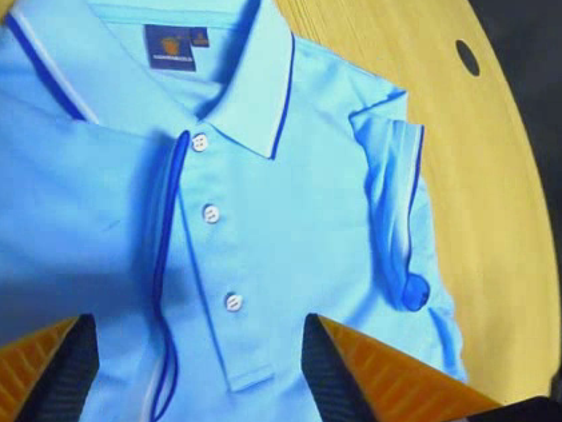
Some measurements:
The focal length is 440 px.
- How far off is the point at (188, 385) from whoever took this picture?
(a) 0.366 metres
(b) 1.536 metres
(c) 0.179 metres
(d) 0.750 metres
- (c) 0.179 metres
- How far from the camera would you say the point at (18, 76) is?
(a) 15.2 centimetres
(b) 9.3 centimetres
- (a) 15.2 centimetres
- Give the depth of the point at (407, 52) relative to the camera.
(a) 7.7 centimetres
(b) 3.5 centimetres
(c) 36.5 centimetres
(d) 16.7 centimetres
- (c) 36.5 centimetres
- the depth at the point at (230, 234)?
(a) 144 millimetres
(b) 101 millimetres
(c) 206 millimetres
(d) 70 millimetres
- (c) 206 millimetres
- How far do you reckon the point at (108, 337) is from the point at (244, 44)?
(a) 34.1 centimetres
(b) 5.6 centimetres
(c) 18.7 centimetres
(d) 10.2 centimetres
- (c) 18.7 centimetres
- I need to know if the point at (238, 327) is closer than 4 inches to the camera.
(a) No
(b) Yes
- (a) No
